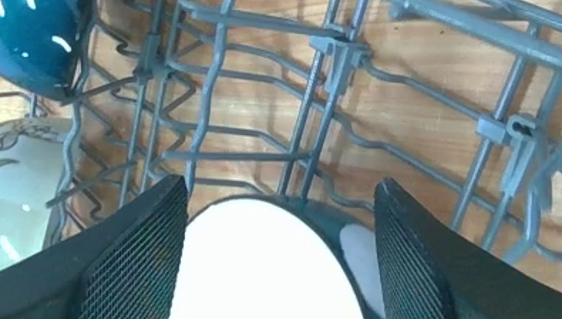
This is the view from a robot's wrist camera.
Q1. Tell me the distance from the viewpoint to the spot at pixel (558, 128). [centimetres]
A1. Close to 20.7 cm.

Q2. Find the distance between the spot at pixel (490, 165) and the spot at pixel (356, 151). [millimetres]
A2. Straight line: 61 mm.

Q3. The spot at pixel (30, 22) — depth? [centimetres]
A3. Depth: 28.3 cm.

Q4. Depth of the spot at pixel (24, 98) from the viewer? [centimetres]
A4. Depth: 47.5 cm.

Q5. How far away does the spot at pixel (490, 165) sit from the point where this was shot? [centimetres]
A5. I'd say 22.8 cm.

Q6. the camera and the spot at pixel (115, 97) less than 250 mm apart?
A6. Nope.

